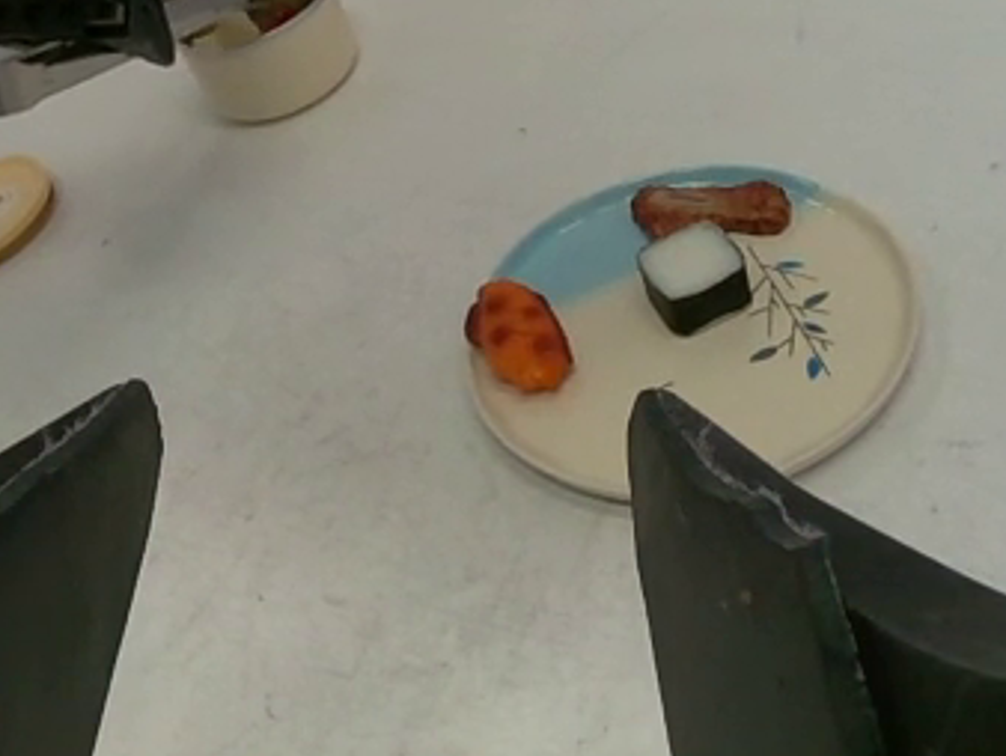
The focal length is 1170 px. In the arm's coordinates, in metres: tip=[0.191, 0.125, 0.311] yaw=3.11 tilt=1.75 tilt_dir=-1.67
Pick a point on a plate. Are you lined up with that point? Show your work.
Plate: pixel (766, 421)
Going straight down, the gripper lands: below the image
Error right in the image ≈ 0.061 m
Error up in the image ≈ 0.236 m
Image right, in the arm's axes = (cos(yaw), sin(yaw)) = (cos(3.11), sin(3.11)) = (-1.000, 0.032)
Image up, in the arm's axes = (-sin(yaw), cos(yaw)) = (-0.032, -1.000)
Move = error right × image right + error up × image up = 0.061 × (-1.000, 0.032) + 0.236 × (-0.032, -1.000) = (-0.069, -0.234) m
New position = tip + move = (0.191, 0.125) + (-0.069, -0.234) = (0.122, -0.109) m
Distance to move = √((-0.069)² + (-0.234)²) = 0.244 m
Lined up (within 0.02 m)? 0.244 ≥ 0.02, so no
